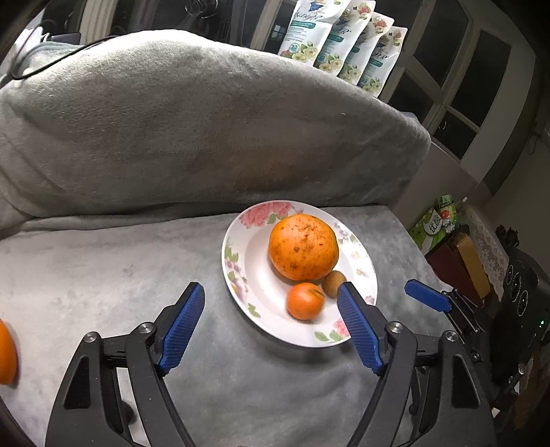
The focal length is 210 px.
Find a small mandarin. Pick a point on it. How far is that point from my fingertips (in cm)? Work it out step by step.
Where the fingertips would meet: pixel (270, 283), depth ≈ 13.1 cm
Small mandarin: pixel (305, 301), depth ≈ 18.1 cm
Ahead = object depth - fingertip depth = 18.1 - 13.1 = 5.0 cm
Right of the fingertips ≈ 3.1 cm
Down from the fingertips ≈ 3.1 cm
Straight-line distance = √(ahead² + right² + down²) = √(5.0² + 3.1² + 3.1²) = 6.6 cm
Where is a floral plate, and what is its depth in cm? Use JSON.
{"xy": [254, 272], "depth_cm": 21.3}
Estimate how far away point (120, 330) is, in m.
0.14
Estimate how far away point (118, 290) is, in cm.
15.9
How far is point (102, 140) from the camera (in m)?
0.13
